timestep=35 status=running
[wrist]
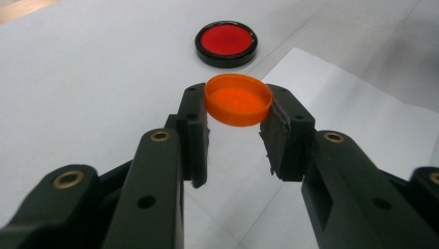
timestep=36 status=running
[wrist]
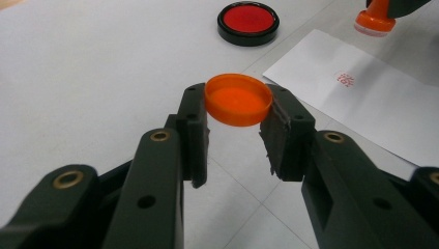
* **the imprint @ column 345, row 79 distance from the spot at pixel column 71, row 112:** 25.2 cm
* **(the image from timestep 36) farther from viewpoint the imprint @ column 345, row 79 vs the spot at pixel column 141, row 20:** The spot at pixel column 141, row 20
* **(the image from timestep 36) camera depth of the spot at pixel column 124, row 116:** 19.1 cm
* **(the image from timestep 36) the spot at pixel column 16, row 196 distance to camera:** 15.3 cm
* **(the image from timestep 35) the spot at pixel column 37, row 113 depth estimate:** 20.7 cm
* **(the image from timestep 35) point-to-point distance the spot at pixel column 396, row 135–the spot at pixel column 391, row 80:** 6.9 cm
